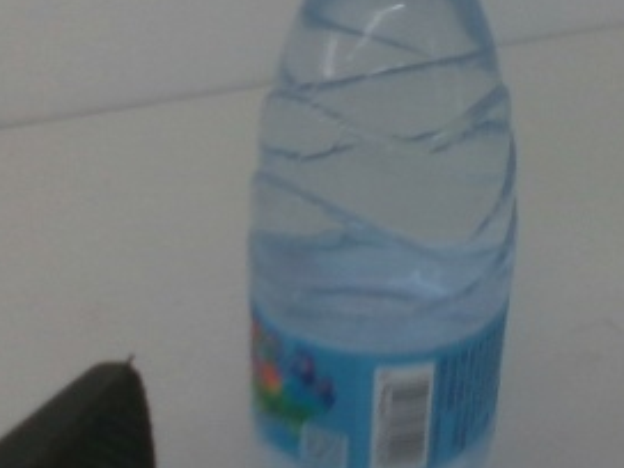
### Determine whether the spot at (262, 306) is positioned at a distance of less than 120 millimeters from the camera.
Nope.

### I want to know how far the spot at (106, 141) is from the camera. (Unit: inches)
Roughly 16.8 inches.

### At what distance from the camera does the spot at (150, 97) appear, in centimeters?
It's about 47.5 centimeters away.

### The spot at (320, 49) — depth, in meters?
About 0.217 meters.

